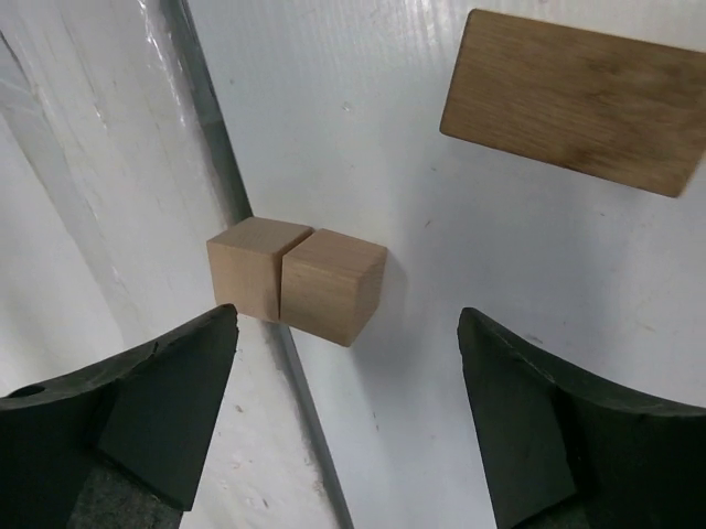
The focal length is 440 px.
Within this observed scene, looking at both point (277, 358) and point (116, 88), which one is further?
point (277, 358)

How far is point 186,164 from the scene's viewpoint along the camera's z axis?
0.603ft

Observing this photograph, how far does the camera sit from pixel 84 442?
0.232 ft

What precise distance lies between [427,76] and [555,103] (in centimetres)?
4.9

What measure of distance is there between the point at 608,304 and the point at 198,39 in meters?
0.177

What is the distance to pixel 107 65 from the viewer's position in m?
0.178

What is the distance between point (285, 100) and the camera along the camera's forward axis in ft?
0.522

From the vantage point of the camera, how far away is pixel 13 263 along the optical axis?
30.6cm

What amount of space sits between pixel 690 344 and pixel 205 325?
0.500ft

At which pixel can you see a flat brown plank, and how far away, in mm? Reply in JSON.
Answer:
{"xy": [574, 99], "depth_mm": 99}

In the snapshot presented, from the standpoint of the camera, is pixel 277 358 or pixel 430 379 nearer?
pixel 430 379

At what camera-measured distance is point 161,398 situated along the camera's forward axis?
0.097m

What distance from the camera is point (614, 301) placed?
0.143m

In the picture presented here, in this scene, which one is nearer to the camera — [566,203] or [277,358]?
[566,203]

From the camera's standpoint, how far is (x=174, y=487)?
0.341 feet

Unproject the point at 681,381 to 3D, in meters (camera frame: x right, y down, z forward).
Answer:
(0.108, 0.041, 0.146)

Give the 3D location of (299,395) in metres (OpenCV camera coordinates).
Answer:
(-0.032, 0.069, 0.224)

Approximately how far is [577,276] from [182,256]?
0.556 feet
